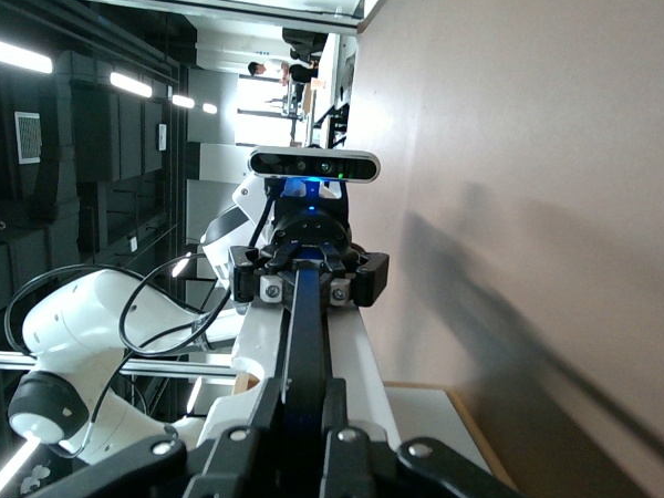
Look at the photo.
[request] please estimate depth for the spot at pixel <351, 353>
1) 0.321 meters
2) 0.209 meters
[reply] 2
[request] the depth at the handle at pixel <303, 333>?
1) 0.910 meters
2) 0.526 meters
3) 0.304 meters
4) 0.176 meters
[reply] 4
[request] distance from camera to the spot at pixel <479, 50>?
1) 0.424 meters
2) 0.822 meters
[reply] 1
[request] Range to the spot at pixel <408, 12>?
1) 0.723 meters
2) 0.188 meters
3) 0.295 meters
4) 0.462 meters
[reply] 1
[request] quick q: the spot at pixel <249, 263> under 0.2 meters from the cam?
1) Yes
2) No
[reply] 2
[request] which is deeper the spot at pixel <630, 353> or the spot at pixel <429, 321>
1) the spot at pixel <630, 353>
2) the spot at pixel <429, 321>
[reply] 2
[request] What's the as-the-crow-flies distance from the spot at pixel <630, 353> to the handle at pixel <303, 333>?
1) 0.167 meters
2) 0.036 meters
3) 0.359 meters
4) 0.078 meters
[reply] 1
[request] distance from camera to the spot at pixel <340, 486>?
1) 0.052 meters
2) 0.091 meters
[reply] 2
